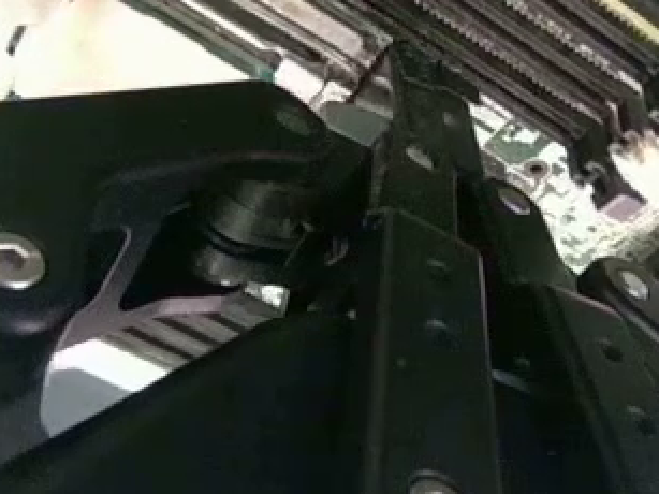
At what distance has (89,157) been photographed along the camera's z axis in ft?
0.28

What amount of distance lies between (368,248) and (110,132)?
1.21 inches

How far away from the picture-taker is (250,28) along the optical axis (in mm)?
159

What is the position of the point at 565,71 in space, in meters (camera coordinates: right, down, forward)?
(0.045, -0.033, 0.159)

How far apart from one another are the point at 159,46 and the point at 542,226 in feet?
0.27

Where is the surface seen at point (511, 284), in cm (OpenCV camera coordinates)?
(2.2, 0.4, 10.4)

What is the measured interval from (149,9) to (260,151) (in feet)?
0.22

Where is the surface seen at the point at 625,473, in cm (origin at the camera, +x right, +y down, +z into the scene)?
(2.6, 2.0, 7.6)

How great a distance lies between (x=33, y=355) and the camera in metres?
0.07

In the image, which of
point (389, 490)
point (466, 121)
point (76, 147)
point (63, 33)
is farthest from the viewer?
point (63, 33)

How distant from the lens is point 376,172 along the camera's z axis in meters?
0.12

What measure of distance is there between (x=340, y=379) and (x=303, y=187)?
0.116ft

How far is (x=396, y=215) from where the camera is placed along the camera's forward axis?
0.318ft

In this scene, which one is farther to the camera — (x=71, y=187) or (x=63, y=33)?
(x=63, y=33)

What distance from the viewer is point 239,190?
10.5cm

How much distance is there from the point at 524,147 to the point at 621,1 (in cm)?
3.9

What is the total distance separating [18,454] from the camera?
0.07m

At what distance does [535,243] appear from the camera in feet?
0.38

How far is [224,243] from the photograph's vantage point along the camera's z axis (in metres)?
0.11

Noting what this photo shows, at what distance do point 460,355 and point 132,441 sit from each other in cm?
3.1

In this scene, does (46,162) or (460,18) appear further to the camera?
(460,18)

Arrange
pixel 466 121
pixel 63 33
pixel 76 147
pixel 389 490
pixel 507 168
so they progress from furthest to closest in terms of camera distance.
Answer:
pixel 507 168 > pixel 63 33 > pixel 466 121 > pixel 76 147 > pixel 389 490

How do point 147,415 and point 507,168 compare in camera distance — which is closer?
point 147,415
